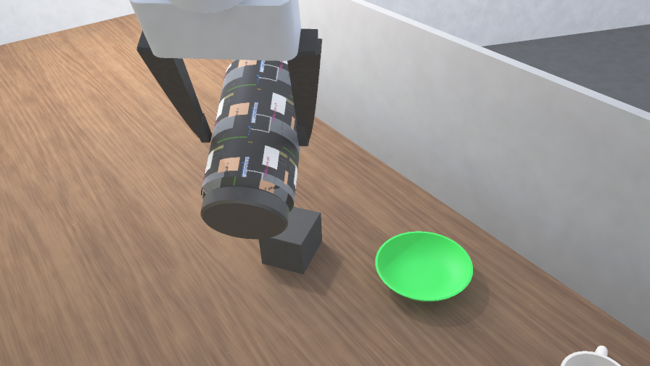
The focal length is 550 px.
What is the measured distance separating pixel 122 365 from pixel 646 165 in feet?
2.502

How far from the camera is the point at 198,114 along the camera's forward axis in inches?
16.84

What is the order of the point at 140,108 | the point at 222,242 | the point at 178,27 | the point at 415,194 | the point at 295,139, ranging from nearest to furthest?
the point at 178,27 < the point at 295,139 < the point at 222,242 < the point at 415,194 < the point at 140,108

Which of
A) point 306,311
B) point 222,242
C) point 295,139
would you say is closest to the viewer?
point 295,139

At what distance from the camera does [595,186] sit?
0.874 m

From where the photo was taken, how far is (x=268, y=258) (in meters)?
0.780

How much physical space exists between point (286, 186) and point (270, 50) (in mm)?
122

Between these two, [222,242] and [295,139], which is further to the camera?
[222,242]

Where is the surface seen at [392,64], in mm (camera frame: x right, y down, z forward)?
(144, -253, 1174)

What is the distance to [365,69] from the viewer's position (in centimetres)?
125.9

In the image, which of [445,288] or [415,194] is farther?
[415,194]

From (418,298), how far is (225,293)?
260 mm

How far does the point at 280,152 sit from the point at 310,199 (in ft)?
1.584

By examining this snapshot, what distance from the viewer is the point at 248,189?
1.330 ft

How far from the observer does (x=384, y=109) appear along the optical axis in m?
1.255

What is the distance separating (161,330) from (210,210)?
0.354 meters

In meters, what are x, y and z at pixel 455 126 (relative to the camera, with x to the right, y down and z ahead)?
(0.260, -0.112, 1.085)

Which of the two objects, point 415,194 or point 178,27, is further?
point 415,194

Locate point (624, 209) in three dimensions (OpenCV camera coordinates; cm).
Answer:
(46.5, 4.1, 84.7)

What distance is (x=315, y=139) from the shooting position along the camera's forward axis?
105.7cm

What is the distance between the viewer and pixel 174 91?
0.400 metres

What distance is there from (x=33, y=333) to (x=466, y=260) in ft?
1.896

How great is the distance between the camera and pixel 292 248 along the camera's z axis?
0.748 m
